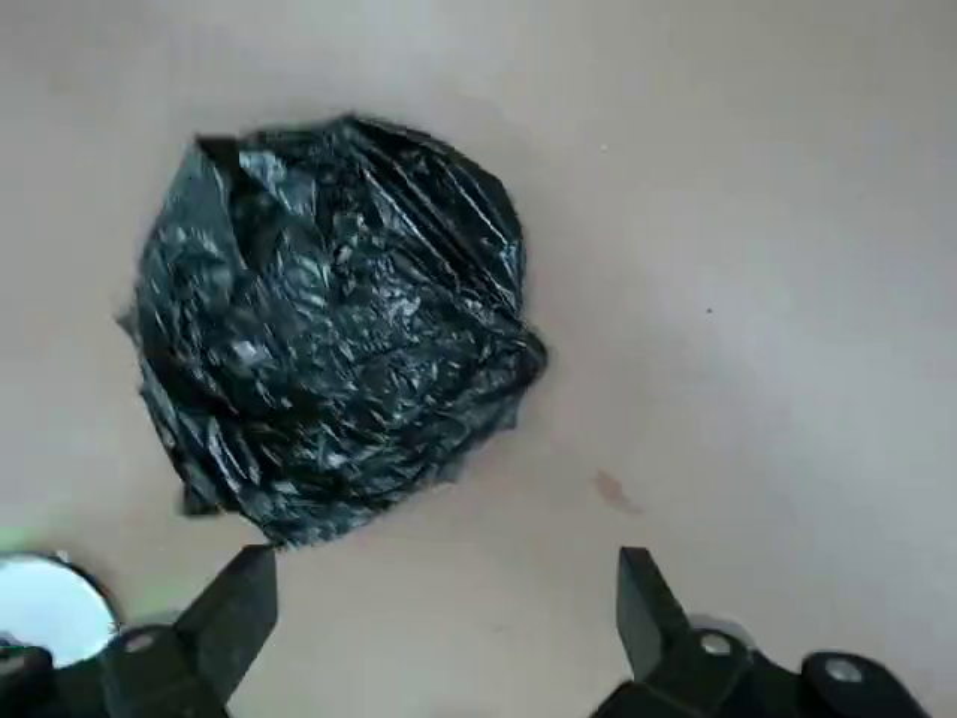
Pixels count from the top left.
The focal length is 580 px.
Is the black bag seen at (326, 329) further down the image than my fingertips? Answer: No.
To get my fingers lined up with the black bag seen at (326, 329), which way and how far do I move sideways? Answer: Measured sideways from the fingers, the position of the black bag seen at (326, 329) is 132 mm to the left.
